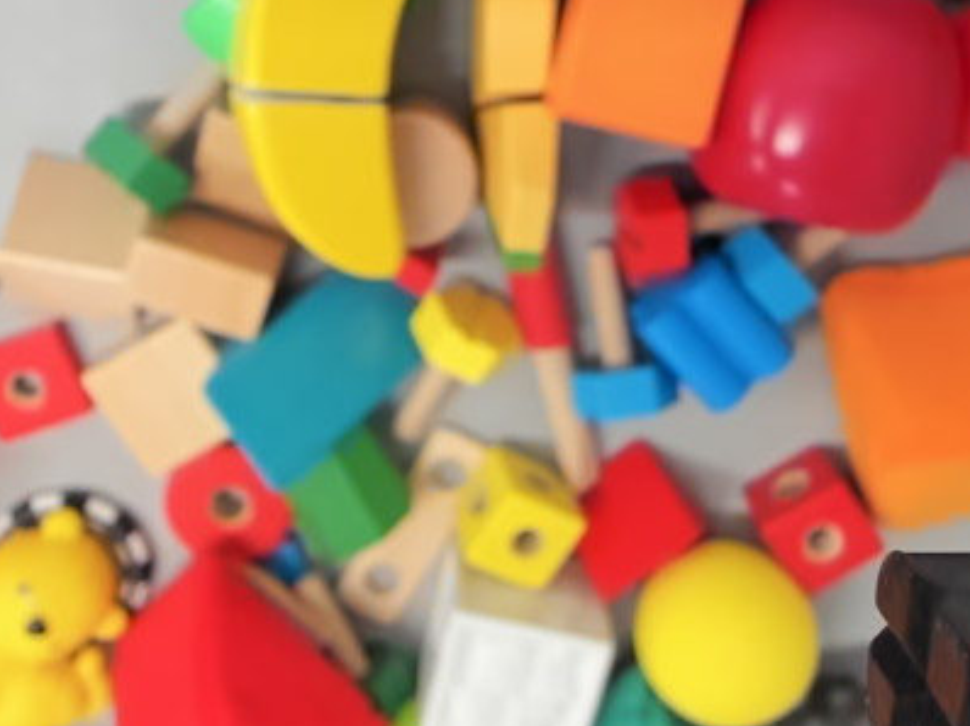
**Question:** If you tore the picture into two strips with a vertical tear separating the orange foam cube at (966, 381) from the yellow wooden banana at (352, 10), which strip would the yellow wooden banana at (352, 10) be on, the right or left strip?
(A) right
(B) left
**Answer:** (B)

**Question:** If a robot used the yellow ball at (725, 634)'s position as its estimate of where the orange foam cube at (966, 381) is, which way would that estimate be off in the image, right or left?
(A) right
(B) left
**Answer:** (B)

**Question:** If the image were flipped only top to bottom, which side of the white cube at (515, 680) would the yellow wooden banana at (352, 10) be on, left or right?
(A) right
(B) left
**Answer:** (B)

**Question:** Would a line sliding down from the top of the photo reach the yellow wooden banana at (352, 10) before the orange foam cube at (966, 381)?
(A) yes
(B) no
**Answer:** (A)

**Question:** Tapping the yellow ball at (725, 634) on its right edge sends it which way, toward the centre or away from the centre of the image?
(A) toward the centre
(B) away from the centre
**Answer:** (A)

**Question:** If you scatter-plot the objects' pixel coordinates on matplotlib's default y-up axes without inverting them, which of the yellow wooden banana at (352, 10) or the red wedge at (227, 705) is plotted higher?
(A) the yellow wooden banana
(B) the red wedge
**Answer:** (B)

